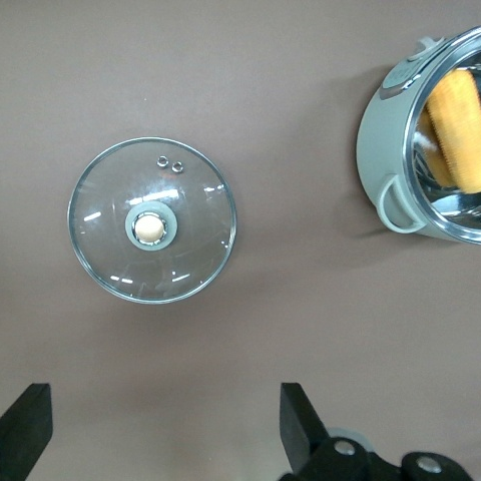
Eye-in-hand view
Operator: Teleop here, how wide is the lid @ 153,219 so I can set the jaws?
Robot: Approximately 0.238 meters.
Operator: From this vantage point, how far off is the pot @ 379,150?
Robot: Approximately 0.465 meters.
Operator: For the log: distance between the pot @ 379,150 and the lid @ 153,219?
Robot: Approximately 0.290 meters.
